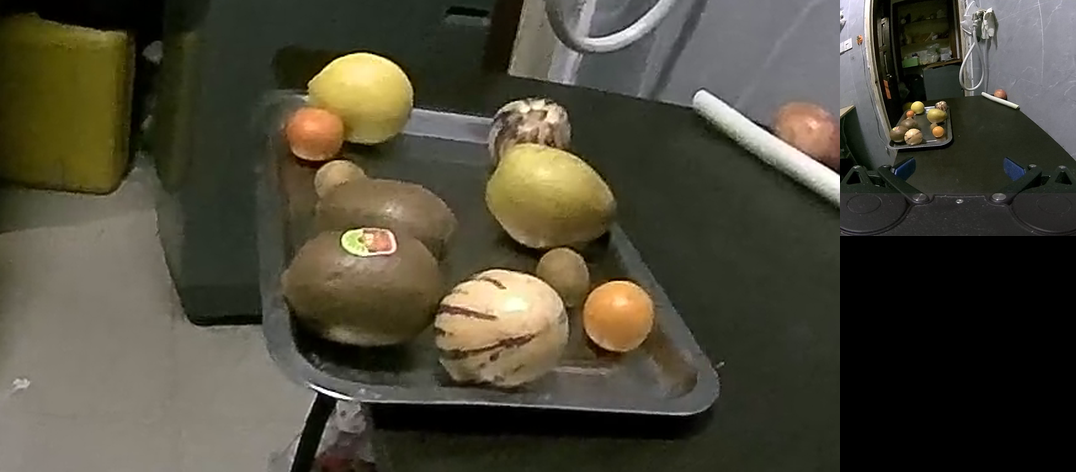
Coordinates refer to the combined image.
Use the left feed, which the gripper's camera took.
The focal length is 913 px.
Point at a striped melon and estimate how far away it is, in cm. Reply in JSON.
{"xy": [499, 329], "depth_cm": 34.7}
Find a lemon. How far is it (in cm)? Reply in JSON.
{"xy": [361, 95], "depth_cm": 52.8}
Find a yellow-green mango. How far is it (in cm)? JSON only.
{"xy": [548, 194], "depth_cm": 45.7}
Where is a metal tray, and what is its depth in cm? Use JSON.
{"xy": [675, 388], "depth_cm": 39.7}
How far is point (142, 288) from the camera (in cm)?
167.1
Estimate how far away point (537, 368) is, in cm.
35.5
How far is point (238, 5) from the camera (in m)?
1.282
